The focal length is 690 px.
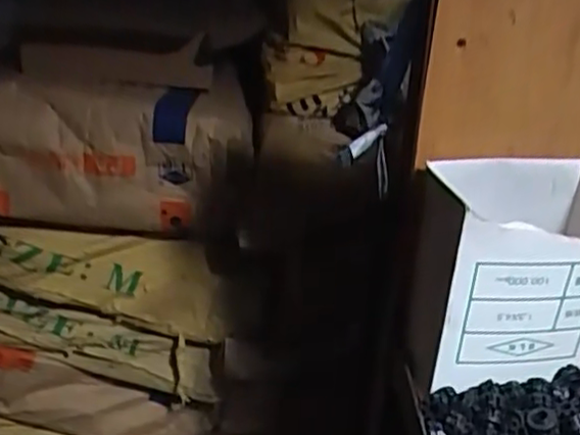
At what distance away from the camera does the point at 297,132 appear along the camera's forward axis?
99.6cm

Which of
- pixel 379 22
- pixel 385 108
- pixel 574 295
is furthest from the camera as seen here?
pixel 379 22

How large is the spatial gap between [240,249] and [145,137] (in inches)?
7.88

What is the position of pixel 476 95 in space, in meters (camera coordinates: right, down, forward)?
(0.129, -0.083, 0.499)

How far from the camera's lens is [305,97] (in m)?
1.023

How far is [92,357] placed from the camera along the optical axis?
1130 mm

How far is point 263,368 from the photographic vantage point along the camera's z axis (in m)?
1.035

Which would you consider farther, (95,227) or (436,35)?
(95,227)

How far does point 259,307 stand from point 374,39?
42.8 centimetres

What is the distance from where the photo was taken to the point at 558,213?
1.745ft

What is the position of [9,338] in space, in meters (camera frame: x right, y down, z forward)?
(-0.470, 0.202, 1.128)

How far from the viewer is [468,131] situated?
0.507 metres

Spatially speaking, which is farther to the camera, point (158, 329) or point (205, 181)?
point (158, 329)

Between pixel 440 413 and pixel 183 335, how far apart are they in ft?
2.131

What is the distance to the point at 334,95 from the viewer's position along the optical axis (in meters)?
1.039

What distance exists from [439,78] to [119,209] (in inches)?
24.20

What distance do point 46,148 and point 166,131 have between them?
16.9 centimetres

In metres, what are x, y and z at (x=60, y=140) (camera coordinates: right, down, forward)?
(-0.308, -0.101, 0.943)

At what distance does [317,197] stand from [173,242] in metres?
0.264

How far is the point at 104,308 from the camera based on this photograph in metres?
1.060

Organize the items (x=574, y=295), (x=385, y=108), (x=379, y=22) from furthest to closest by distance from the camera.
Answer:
(x=379, y=22) → (x=385, y=108) → (x=574, y=295)

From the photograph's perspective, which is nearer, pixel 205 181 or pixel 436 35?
pixel 436 35

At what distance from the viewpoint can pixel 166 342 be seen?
42.47 inches
